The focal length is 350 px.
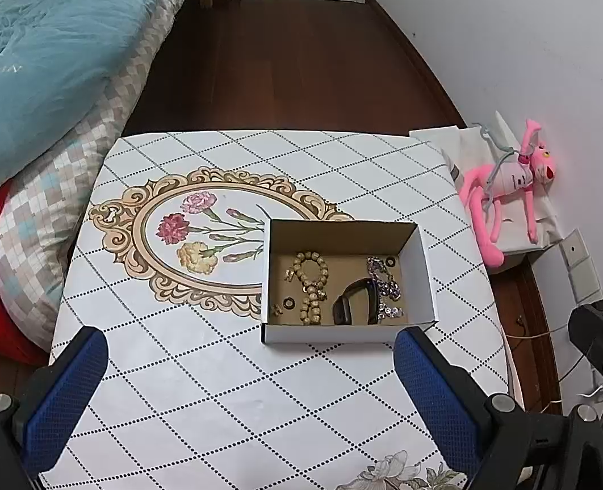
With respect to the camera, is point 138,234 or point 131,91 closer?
point 138,234

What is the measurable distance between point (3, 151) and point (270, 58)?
1.355 metres

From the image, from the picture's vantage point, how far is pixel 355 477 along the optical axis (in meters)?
0.308

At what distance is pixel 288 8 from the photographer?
5.951 ft

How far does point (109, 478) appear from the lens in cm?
26.8

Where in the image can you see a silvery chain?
(386, 290)

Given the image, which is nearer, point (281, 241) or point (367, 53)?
point (281, 241)

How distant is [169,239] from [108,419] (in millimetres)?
239

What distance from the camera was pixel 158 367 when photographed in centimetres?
34.4

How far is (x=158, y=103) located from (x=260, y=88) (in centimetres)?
42.3

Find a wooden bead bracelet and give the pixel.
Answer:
(308, 283)

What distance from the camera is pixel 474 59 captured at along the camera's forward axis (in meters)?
1.040

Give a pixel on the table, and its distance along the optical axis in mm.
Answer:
(188, 410), 325 mm

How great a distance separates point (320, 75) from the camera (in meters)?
1.407

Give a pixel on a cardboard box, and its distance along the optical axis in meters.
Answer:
(422,280), 0.371 meters

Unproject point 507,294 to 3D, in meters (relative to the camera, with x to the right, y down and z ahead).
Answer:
(0.639, 0.157, 0.930)

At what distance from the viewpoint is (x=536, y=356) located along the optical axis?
0.827 meters

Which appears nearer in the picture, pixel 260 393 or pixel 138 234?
pixel 260 393

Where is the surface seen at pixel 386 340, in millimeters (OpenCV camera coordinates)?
(98, 107, 376)

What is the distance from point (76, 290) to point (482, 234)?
81.6 centimetres

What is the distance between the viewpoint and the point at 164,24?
2.708ft
